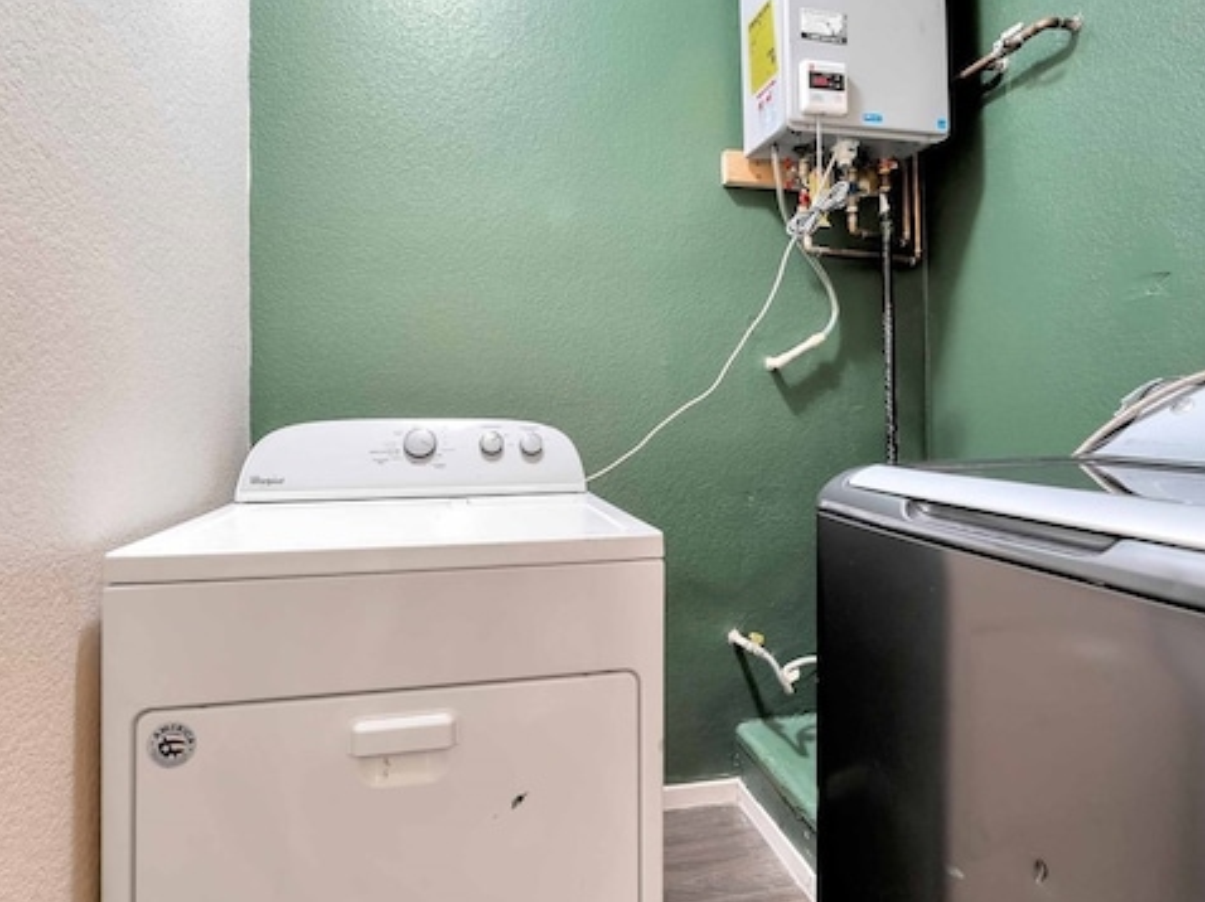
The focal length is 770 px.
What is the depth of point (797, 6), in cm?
143.2
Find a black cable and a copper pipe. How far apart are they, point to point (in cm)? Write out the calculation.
Black cable: pixel (888, 338), depth ≈ 163.9 cm
Copper pipe: pixel (1017, 41), depth ≈ 138.5 cm
Gap in the image plane ≈ 53.4 cm
Depth gap = 163.9 − 138.5 = 25.4 cm
Distance = √(gap in the image plane² + depth gap²) = √(53.4² + 25.4²) = 59.1 cm
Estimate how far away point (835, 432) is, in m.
1.69
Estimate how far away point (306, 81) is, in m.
1.51
